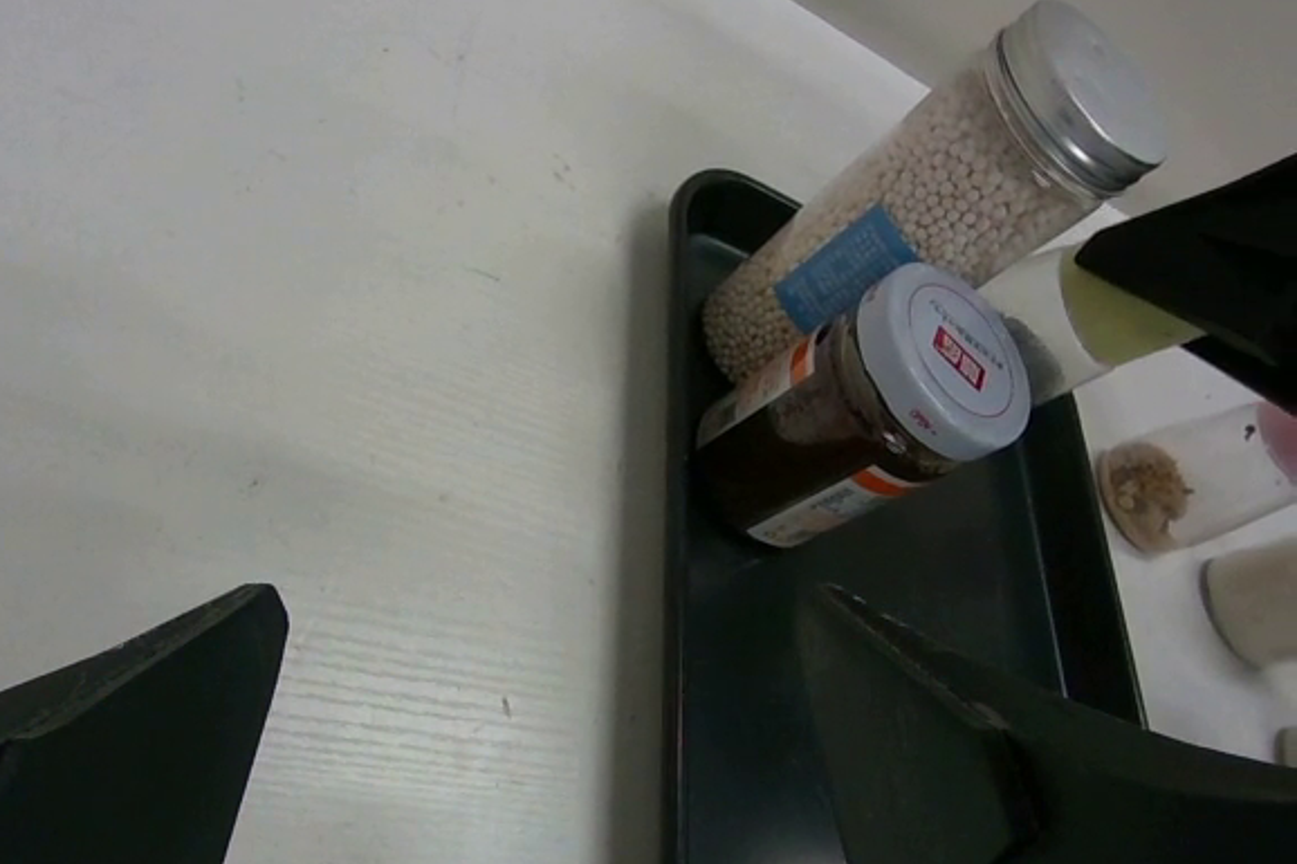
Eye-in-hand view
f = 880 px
(1) what's the real distance the blue label at (x=865, y=250) to the silver cap at (x=1080, y=97)
Options: 70 mm | 38 mm | 129 mm | 21 mm
Solution: 70 mm
(2) Guess how far the white-lidded jar at (x=1044, y=126) is from the lens.
Options: 857 mm | 232 mm | 446 mm
Solution: 232 mm
(3) For a 25 mm opening, is the brown jar at (x=900, y=393) narrow enough?
Options: Yes | No
Solution: No
(4) What does the white-lidded jar at (x=1044, y=126) measure across?
Options: 26 mm | 55 mm | 80 mm | 38 mm
Solution: 55 mm
